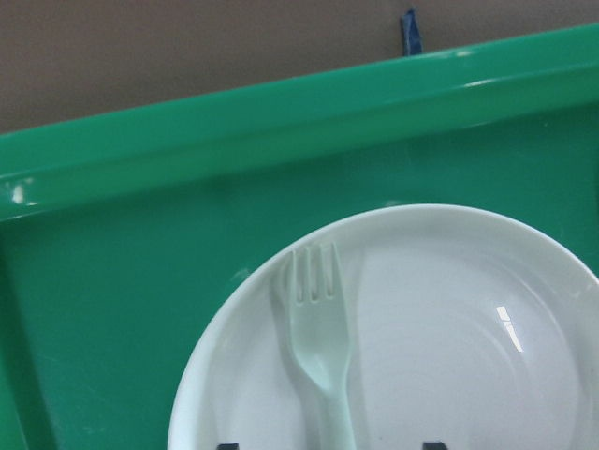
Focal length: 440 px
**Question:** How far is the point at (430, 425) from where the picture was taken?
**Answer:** 0.17 m

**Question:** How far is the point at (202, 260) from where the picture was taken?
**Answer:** 0.17 m

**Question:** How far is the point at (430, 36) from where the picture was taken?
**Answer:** 0.17 m

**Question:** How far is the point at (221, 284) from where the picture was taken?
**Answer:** 0.17 m

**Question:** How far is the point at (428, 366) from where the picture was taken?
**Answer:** 0.17 m

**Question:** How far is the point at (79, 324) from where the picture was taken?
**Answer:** 0.16 m

